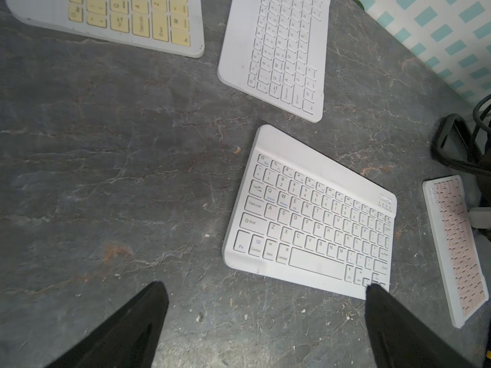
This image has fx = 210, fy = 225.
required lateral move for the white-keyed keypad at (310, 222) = Right
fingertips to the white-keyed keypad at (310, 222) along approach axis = 0.140 metres
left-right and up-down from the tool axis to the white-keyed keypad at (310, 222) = 0.058 metres right, 0.071 metres down
